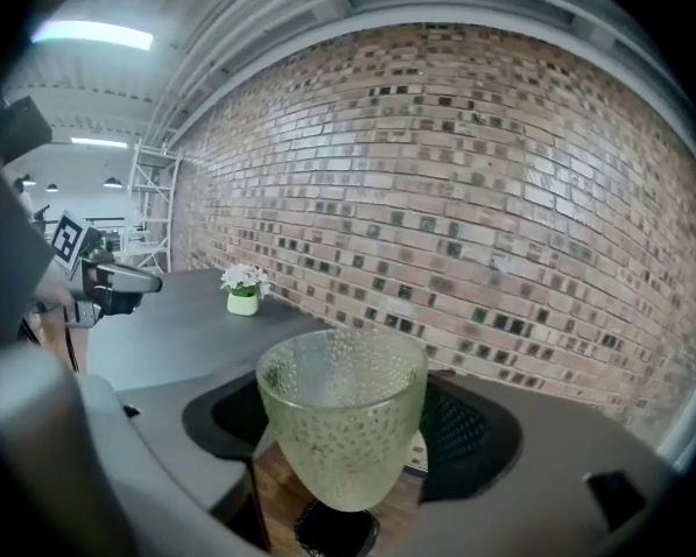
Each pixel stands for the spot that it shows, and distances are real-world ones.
From the spot at (x=419, y=132) to the spot at (x=335, y=204) it is 41.4 centimetres.
Along the camera's viewing axis, the spot at (x=321, y=239) is 71.5 centimetres out.
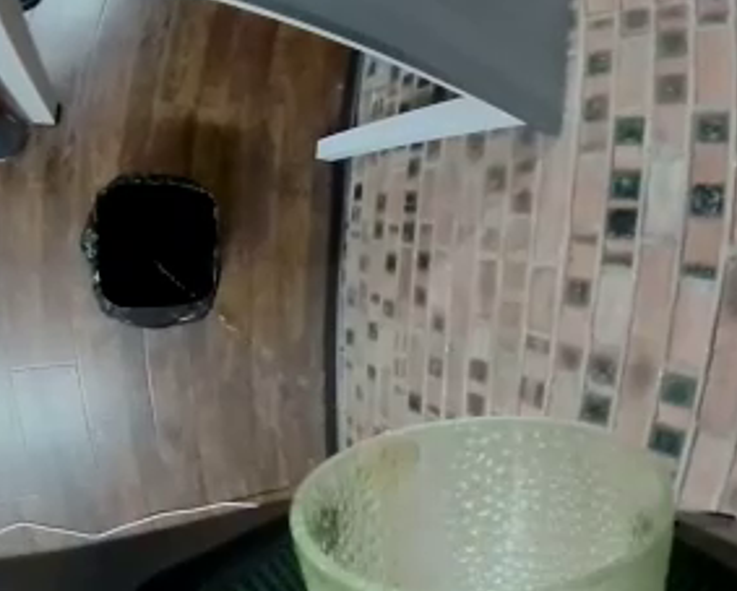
From the pale green dimpled cup at pixel (x=488, y=555) to the spot at (x=238, y=11) it is 128.2 centimetres.
Along the camera's viewing axis, the pale green dimpled cup at pixel (x=488, y=555) is 9.3 centimetres out.
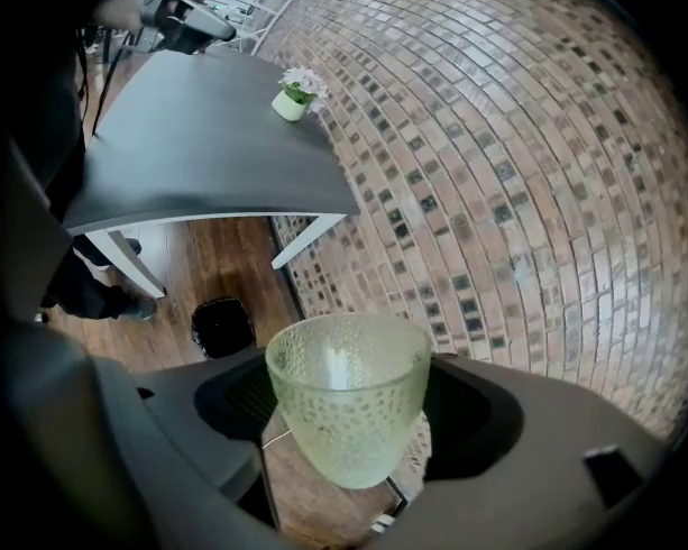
From the bin at pixel (x=222, y=327) to the spot at (x=496, y=203) it is 114.4 centimetres.
Along the camera's viewing axis, the spot at (x=496, y=342) is 40.2 centimetres out.
